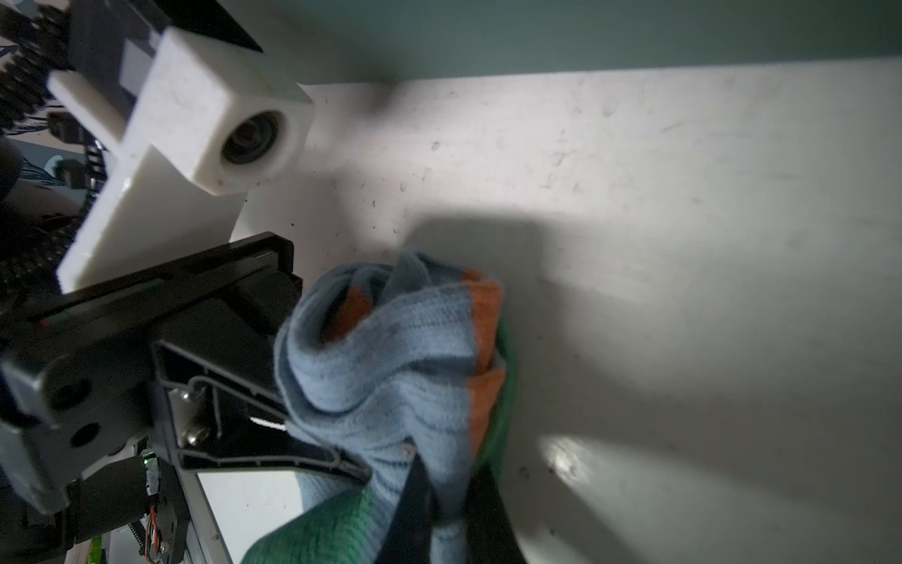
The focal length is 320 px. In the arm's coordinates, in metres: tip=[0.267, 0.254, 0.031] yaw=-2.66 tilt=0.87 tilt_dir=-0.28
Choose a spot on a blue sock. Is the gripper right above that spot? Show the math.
Blue sock: at (390, 381)
Spot straight below the gripper: (445, 457)
Gap right in the picture ≈ 0.000 m
Gap up in the picture ≈ 0.024 m
Picture right, in the arm's axes = (cos(yaw), sin(yaw)) = (cos(-2.66), sin(-2.66)) = (-0.886, -0.463)
Picture up, in the arm's axes = (-sin(yaw), cos(yaw)) = (0.463, -0.886)
Move = gap right · picture right + gap up · picture up = 0.000 · (-0.886, -0.463) + 0.024 · (0.463, -0.886) = (0.011, -0.021) m
New position = tip + move = (0.267, 0.254) + (0.011, -0.021) = (0.278, 0.233) m
Distance to move = √(0.011² + (-0.021)²) = 0.024 m
Lined up (within 0.02 m)? 0.024 ≥ 0.02, so no
